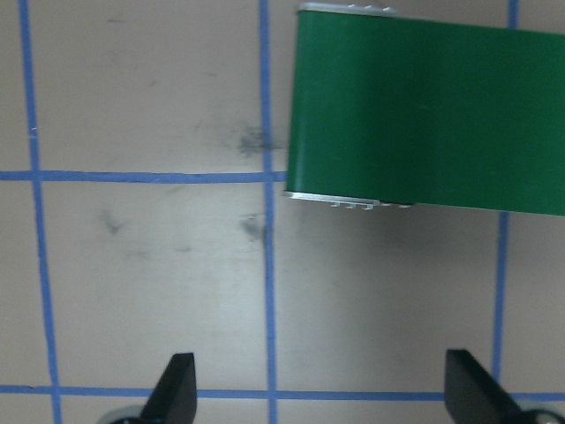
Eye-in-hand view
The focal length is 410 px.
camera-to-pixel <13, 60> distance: 41.3cm
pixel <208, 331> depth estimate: 44.1cm
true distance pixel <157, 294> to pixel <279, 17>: 31.1cm
